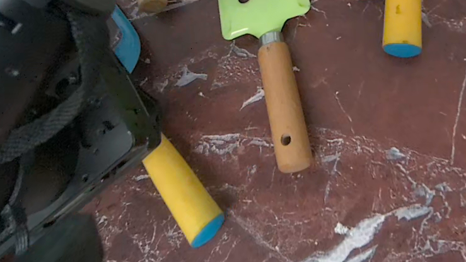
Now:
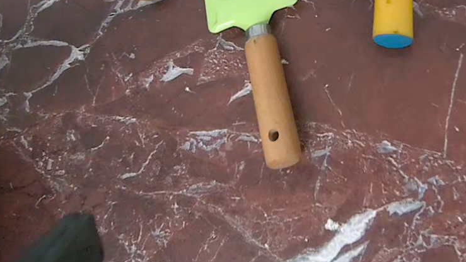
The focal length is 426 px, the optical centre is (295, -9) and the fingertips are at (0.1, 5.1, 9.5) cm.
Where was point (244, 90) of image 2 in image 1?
[256, 95]
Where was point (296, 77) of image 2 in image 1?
[307, 84]
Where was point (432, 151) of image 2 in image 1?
[439, 159]
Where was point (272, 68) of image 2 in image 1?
[284, 75]
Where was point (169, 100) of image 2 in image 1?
[183, 105]
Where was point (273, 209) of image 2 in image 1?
[284, 212]
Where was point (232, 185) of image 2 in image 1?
[244, 188]
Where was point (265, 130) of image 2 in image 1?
[277, 135]
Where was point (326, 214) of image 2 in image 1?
[336, 218]
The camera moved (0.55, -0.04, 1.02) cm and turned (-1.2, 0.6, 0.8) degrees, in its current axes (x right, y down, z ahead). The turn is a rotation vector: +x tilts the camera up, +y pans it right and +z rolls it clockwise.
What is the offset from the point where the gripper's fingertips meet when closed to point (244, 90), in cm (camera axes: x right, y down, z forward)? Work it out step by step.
In image 1: (256, 95)
Lens distortion: small
Without the rotation = (256, 95) rotated by (1.2, -0.6, -0.8) degrees = (253, 86)
Disparity in x = 253 - 244 = 9 px, too small to triangulate
Estimated depth ≈ 30.5 cm
Right of the camera ≈ -3.7 cm
Down from the camera ≈ 6.6 cm
From the fingertips = (right, down, depth) - fingertips = (-3.7, 6.6, 30.5) - (0.1, 5.1, 9.5) = (-3.8, 1.5, 21.0) cm
If I closed now, would that point be between the fingertips? no
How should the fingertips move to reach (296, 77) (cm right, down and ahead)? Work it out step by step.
In image 1: (307, 84)
Lens distortion: small
Without the rotation = (307, 84) rotated by (1.2, -0.6, -0.8) degrees = (304, 75)
Disparity in x = 304 - 296 = 8 px, too small to triangulate
Estimated depth ≈ 29.8 cm
Right of the camera ≈ 0.1 cm
Down from the camera ≈ 5.6 cm
From the fingertips = (right, down, depth) - fingertips = (0.1, 5.6, 29.8) - (0.1, 5.1, 9.5) = (0.0, 0.5, 20.3) cm
If I closed now, would that point be between the fingertips? no
